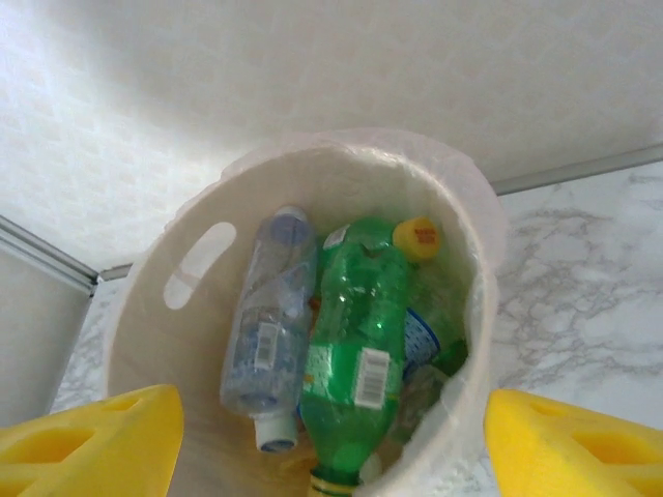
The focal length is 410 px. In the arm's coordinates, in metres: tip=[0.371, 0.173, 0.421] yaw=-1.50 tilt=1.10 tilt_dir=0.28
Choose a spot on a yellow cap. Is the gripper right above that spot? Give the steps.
Yellow cap: at (415, 235)
Going straight down, the gripper lands at: (430, 475)
Offset right in the image ≈ 0.005 m, after correcting for the viewing angle (in raw pixels, the point is left of the landing spot)
Offset up in the image ≈ 0.148 m
Image right, in the arm's axes = (cos(yaw), sin(yaw)) = (cos(-1.50), sin(-1.50)) = (0.071, -0.997)
Image up, in the arm's axes = (-sin(yaw), cos(yaw)) = (0.997, 0.071)
Move = offset right × image right + offset up × image up = 0.005 × (0.071, -0.997) + 0.148 × (0.997, 0.071) = (0.148, 0.006) m
Goal = tip + move = (0.371, 0.173) + (0.148, 0.006) = (0.519, 0.179) m
Distance to move = √(0.148² + 0.006²) = 0.148 m
Lined up (within 0.02 m)? 0.148 ≥ 0.02, so no
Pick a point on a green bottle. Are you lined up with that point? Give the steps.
Green bottle: at (350, 392)
Going straight down, the gripper lands at: (430, 475)
Offset right in the image ≈ -0.041 m
Offset up in the image ≈ 0.044 m
Image right, in the arm's axes = (cos(yaw), sin(yaw)) = (cos(-1.50), sin(-1.50)) = (0.071, -0.997)
Image up, in the arm's axes = (-sin(yaw), cos(yaw)) = (0.997, 0.071)
Move = offset right × image right + offset up × image up = -0.041 × (0.071, -0.997) + 0.044 × (0.997, 0.071) = (0.041, 0.044) m
Goal = tip + move = (0.371, 0.173) + (0.041, 0.044) = (0.412, 0.217) m
Distance to move = √(0.041² + 0.044²) = 0.060 m
Lined up (within 0.02 m)? 0.060 ≥ 0.02, so no
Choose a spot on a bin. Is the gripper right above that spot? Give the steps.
Bin: at (171, 320)
Going straight down, the gripper lands at: (430, 475)
Offset right in the image ≈ -0.205 m
Offset up in the image ≈ 0.127 m
Image right, in the arm's axes = (cos(yaw), sin(yaw)) = (cos(-1.50), sin(-1.50)) = (0.071, -0.997)
Image up, in the arm's axes = (-sin(yaw), cos(yaw)) = (0.997, 0.071)
Move = offset right × image right + offset up × image up = -0.205 × (0.071, -0.997) + 0.127 × (0.997, 0.071) = (0.112, 0.213) m
Goal = tip + move = (0.371, 0.173) + (0.112, 0.213) = (0.483, 0.386) m
Distance to move = √(0.112² + 0.213²) = 0.241 m
Lined up (within 0.02 m)? 0.241 ≥ 0.02, so no
